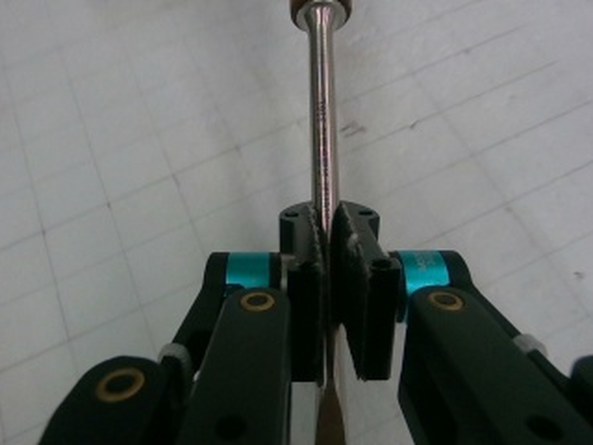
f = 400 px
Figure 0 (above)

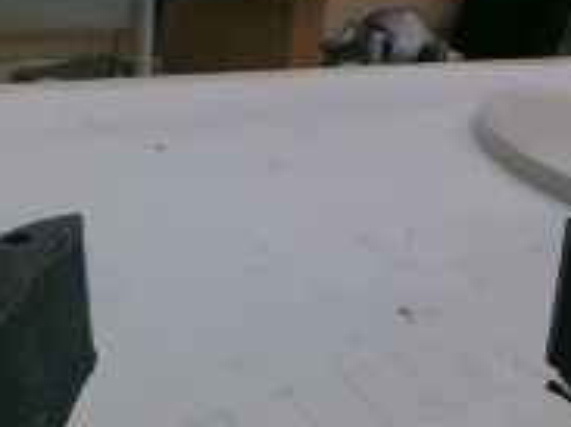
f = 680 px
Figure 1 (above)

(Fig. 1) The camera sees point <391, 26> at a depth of 255.7cm.
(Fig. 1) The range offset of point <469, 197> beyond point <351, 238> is 5.1cm.
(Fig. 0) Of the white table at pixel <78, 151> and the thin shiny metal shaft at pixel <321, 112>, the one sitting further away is the white table.
